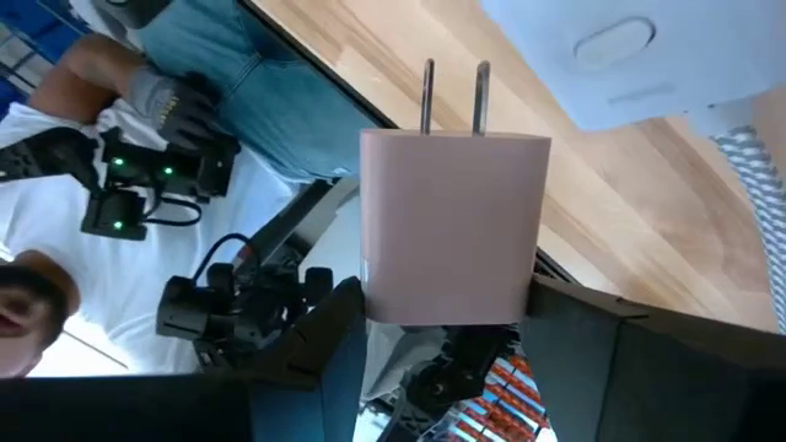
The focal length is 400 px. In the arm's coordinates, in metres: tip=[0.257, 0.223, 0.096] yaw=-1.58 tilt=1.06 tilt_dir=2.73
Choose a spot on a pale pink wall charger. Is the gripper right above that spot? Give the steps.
Pale pink wall charger: pixel (453, 221)
Where the gripper would land: (430, 290)
Offset right in the image ≈ -0.005 m (as if seen from straight overhead; perspective puts the point's pixel right of the landing spot)
Offset up in the image ≈ 0.011 m
Image right, in the arm's axes = (cos(yaw), sin(yaw)) = (cos(-1.58), sin(-1.58)) = (-0.009, -1.000)
Image up, in the arm's axes = (-sin(yaw), cos(yaw)) = (1.000, -0.009)
Move = offset right × image right + offset up × image up = -0.005 × (-0.009, -1.000) + 0.011 × (1.000, -0.009) = (0.011, 0.005) m
Target = tip + move = (0.257, 0.223) + (0.011, 0.005) = (0.268, 0.228) m
Distance to move = √(0.011² + 0.005²) = 0.012 m
Lined up (within 0.02 m)? 0.012 < 0.02, so yes
